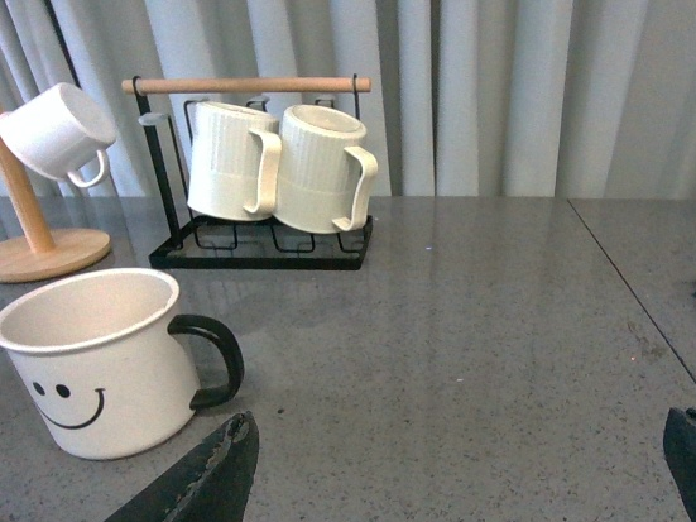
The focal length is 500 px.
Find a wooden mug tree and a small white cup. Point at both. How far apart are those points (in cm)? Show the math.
Wooden mug tree: pixel (43, 253), depth ≈ 50.6 cm
Small white cup: pixel (236, 144), depth ≈ 42.0 cm
Difference in the image plane ≈ 24.0 cm
Depth difference = 50.6 - 42.0 = 8.6 cm
Distance = sqrt(difference in the image plane^2 + depth difference^2) = sqrt(24.0^2 + 8.6^2) = 25.5 cm
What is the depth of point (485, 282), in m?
0.475
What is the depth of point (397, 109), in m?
0.652
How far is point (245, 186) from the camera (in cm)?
43.8
